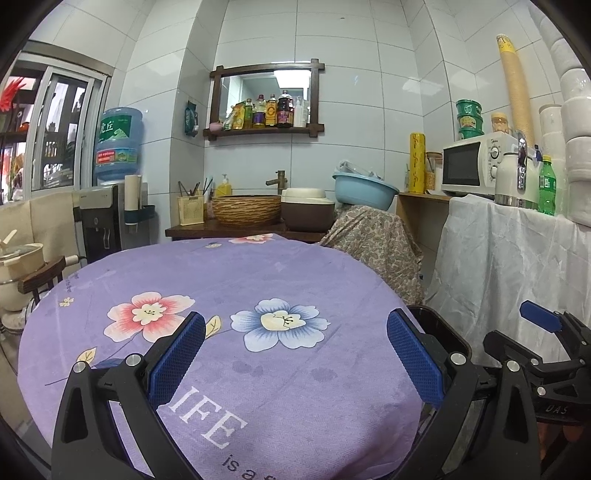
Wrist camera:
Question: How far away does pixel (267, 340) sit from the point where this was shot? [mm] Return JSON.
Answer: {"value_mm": 272}

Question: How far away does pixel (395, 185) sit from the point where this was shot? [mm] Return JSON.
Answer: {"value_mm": 1333}

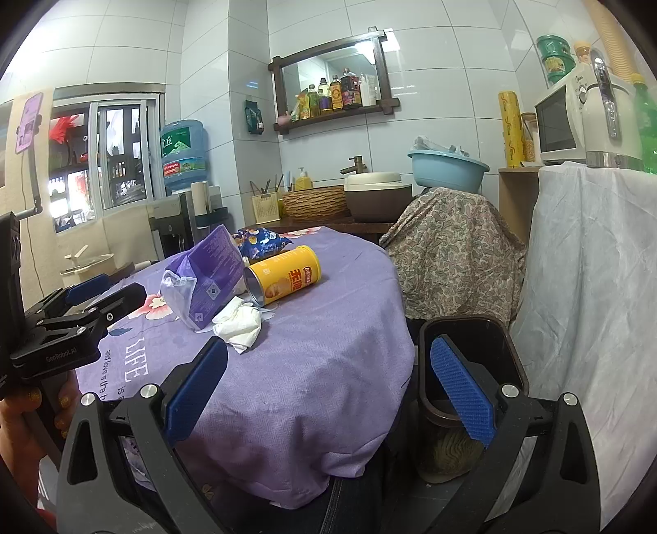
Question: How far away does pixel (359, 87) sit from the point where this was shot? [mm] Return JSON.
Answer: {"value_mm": 1080}

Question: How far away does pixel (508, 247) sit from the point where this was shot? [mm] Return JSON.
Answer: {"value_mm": 767}

